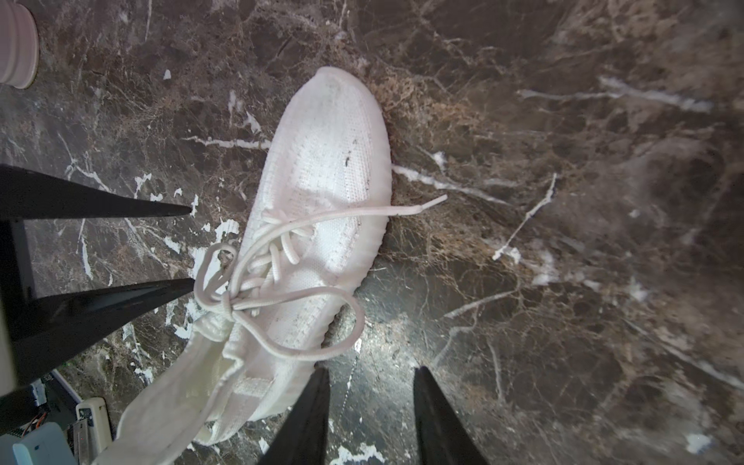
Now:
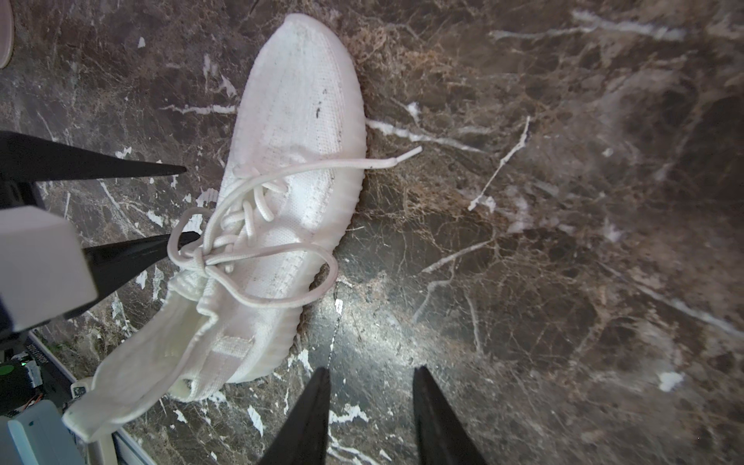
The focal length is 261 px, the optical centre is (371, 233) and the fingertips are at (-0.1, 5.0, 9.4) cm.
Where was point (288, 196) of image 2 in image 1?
[313, 239]
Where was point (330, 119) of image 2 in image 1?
[359, 168]
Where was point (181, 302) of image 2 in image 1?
[204, 343]
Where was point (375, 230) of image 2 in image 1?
[397, 272]
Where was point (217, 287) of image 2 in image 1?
[243, 332]
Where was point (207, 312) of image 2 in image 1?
[232, 358]
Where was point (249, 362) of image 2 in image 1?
[267, 401]
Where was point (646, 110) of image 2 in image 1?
[673, 176]
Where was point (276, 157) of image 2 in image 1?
[302, 199]
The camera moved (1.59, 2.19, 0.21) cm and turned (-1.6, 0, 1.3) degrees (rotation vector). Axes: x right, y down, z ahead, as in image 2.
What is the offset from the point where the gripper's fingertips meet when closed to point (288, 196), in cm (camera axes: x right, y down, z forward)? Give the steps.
In image 1: (313, 239)
Lens distortion: small
With the camera's turn undone = (313, 239) rotated by (1.6, 0, -1.3) degrees = (313, 233)
Parallax in y = 233 − 196 = 37 px
Pixels from centre = 233 − 233 = 0 px
Depth = (focal length × move down − pixels from centre × move ahead) ÷ parallax = (261 × 2.19 − 0 × 0.21) ÷ 37 = (571.59 − 0) ÷ 37 = 571.59 ÷ 37 = 15.4 cm
Right of the camera = (x − centre x) × depth ÷ focal length = (288 − 371) × 15.4 ÷ 261 = -4.9 cm
Down from the camera = (y − centre y) × depth ÷ focal length = (196 − 233) × 15.4 ÷ 261 = -2.2 cm
Offset = (right, down, depth) − fingertips = (-4.9, -2.2, 15.4) − (-0.1, 5.0, 9.4) = (-4.8, -7.2, 6.0) cm
Between the fingers? no
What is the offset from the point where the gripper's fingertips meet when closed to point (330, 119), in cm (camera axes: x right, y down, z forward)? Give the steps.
In image 1: (359, 168)
Lens distortion: small
With the camera's turn undone = (359, 168) rotated by (1.6, 0, -1.3) degrees = (357, 160)
Parallax in y = 160 − 119 = 41 px
Pixels from centre = 160 − 233 = -73 px
Depth = (focal length × move down − pixels from centre × move ahead) ÷ parallax = (261 × 2.19 − (-73) × 0.21) ÷ 41 = (571.59 − (-15.33)) ÷ 41 = 586.92 ÷ 41 = 14.3 cm
Right of the camera ≈ -2.3 cm
Down from the camera ≈ -5.9 cm
Offset = (right, down, depth) − fingertips = (-2.3, -5.9, 14.3) − (-0.1, 5.0, 9.4) = (-2.2, -10.9, 4.9) cm
Between the fingers? no
